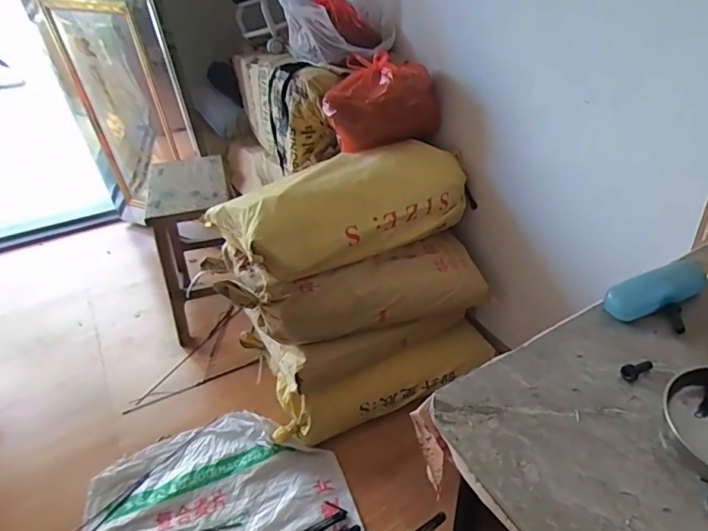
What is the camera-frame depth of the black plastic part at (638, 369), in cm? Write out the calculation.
Opposite edges: (622, 378), (649, 360)
True span across the line of sight ≈ 3.5 cm
Apparent span = √((649 - 622)² + (378 - 360)²) = 32 px
Focal length ≈ 460 px
Depth = focal length · true span / apparent span = 460 · 3.5 / 32 = 50.3 cm
